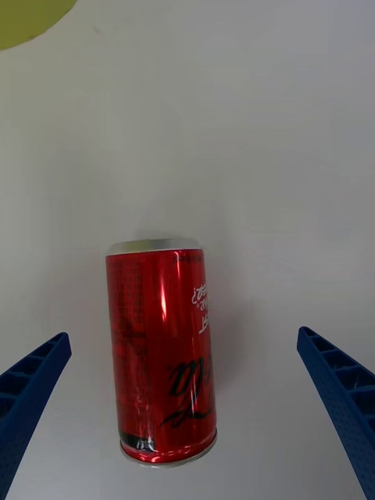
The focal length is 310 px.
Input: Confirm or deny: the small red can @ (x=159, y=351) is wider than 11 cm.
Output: no
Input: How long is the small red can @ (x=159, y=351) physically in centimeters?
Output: 10.4 cm
